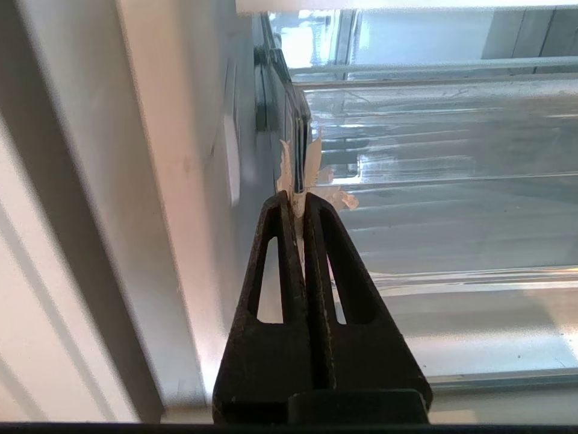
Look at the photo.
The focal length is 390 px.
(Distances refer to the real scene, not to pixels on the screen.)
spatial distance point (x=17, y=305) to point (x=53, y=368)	60 millimeters
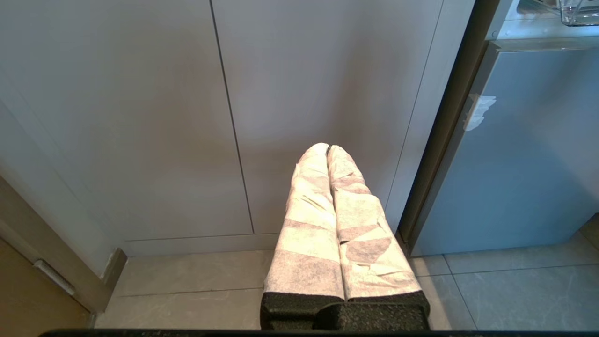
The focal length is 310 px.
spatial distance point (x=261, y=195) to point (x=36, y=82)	599 millimeters
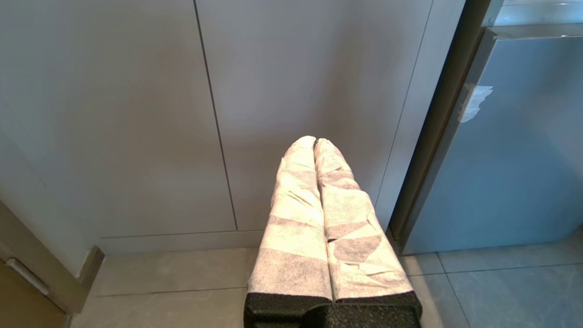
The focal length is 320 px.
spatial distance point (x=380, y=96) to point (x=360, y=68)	95 millimeters
